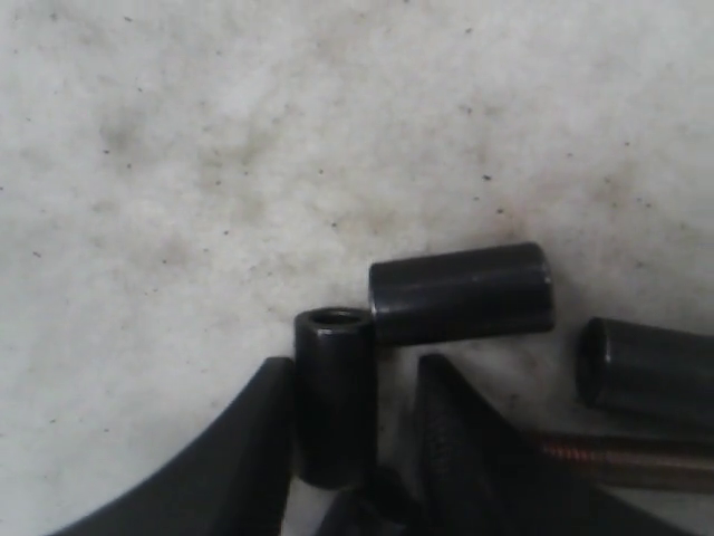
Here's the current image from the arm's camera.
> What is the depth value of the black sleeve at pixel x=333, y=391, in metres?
Roughly 0.109m.
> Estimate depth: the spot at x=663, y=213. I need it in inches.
Roughly 4.3in.
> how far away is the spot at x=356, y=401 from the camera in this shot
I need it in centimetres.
Roughly 11.1cm.
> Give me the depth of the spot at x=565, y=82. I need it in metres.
Roughly 0.109m.
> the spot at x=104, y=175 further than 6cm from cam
Yes.
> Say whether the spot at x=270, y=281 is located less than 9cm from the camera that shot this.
No.
